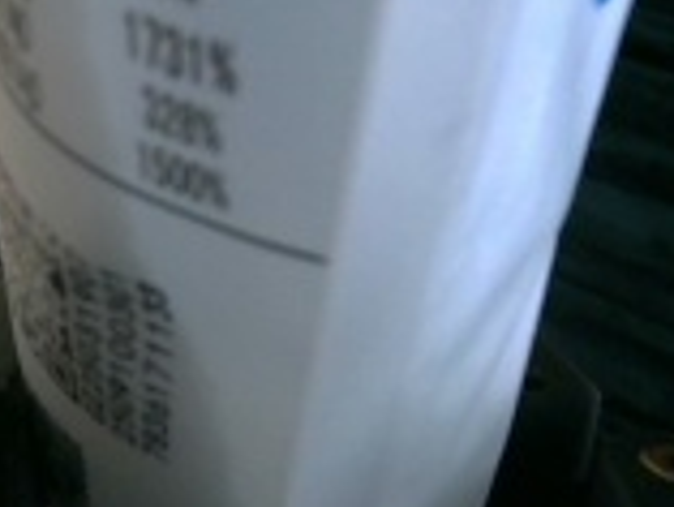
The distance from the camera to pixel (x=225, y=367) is 0.06 m.
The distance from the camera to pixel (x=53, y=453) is 0.07 m.
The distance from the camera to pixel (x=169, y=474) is 0.07 m.
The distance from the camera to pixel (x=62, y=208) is 0.06 m.
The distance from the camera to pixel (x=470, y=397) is 0.07 m.
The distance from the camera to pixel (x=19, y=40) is 0.05 m.
